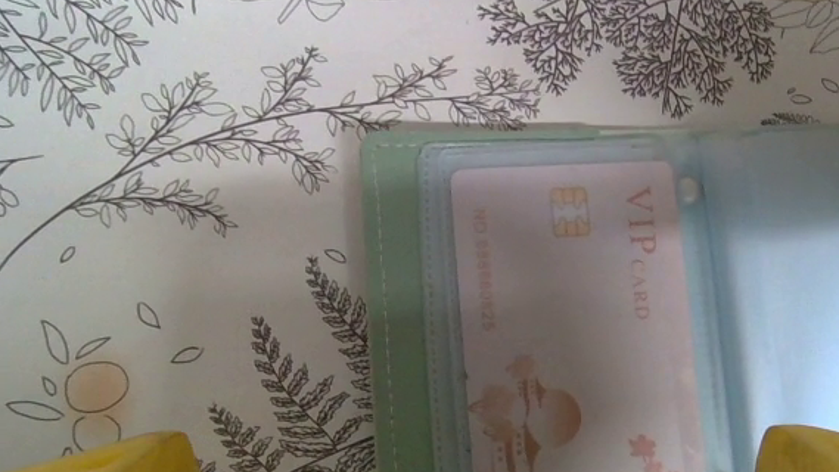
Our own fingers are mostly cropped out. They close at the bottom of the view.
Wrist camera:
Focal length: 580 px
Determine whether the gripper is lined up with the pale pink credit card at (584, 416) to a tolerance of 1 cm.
no
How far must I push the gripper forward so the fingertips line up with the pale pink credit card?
3 cm
